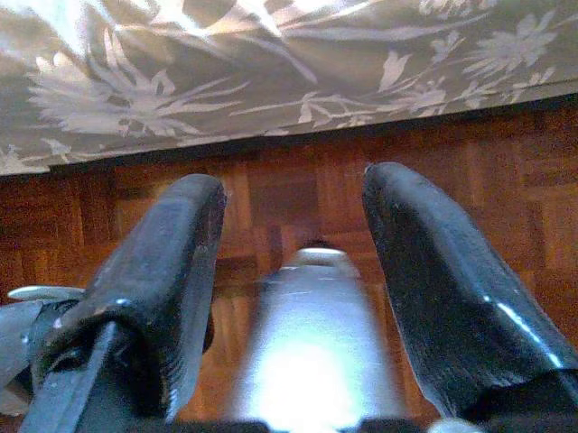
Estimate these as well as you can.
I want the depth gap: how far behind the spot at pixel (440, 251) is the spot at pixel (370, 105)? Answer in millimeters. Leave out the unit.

425

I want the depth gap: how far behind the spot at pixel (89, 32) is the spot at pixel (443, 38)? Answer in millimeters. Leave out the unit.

62

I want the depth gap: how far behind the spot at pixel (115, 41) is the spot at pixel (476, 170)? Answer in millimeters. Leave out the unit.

402

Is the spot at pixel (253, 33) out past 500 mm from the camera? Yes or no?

No

